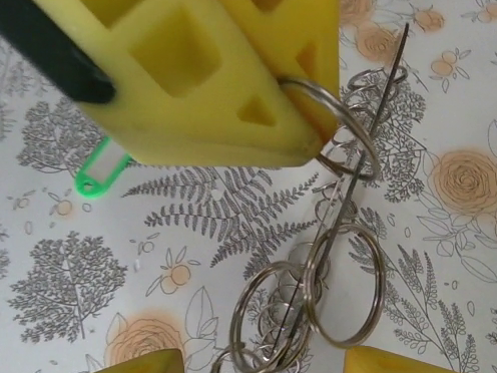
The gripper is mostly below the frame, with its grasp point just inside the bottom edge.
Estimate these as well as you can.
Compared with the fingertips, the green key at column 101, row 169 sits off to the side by nine centimetres left.
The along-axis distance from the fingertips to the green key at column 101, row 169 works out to fifteen centimetres.
